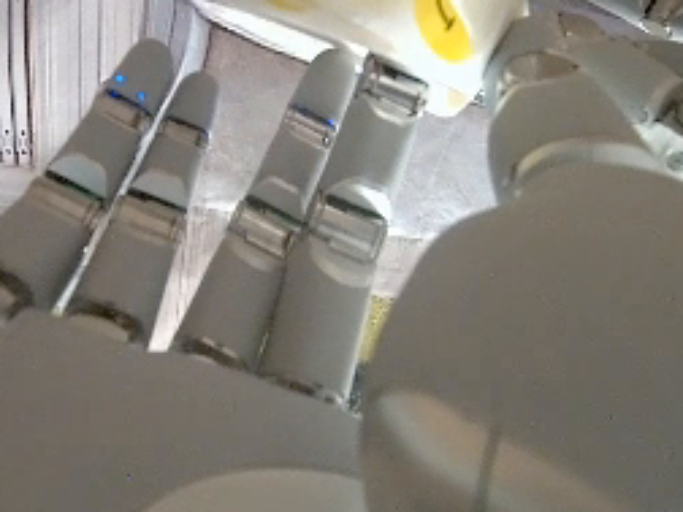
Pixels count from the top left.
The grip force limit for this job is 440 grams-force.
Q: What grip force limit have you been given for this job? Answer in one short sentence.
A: My grip force limit is 440 grams-force.
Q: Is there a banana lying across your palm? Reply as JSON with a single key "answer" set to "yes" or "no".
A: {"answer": "no"}
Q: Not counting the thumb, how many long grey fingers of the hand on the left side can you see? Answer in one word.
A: Four
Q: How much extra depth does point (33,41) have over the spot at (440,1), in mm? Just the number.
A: 371
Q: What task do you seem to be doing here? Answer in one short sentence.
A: I seem to be reaching for or handling a white and yellow item near my fingertips.
